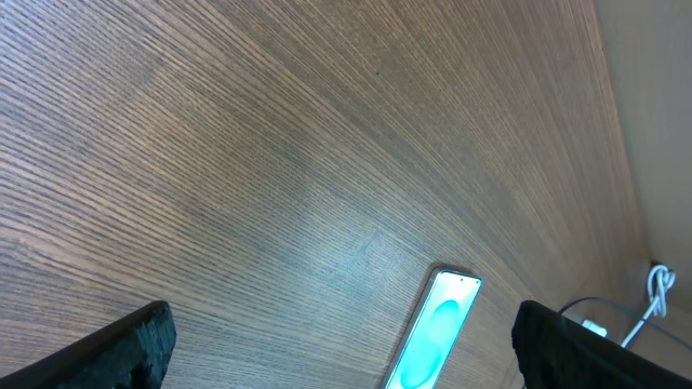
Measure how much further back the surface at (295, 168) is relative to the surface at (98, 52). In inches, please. 2.5
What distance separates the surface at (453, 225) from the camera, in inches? 11.7
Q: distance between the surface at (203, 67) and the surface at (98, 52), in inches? 1.6
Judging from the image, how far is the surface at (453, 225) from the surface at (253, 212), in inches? 7.0
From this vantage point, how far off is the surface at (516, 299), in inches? 16.0
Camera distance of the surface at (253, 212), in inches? 7.7
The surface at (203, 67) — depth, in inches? 6.3
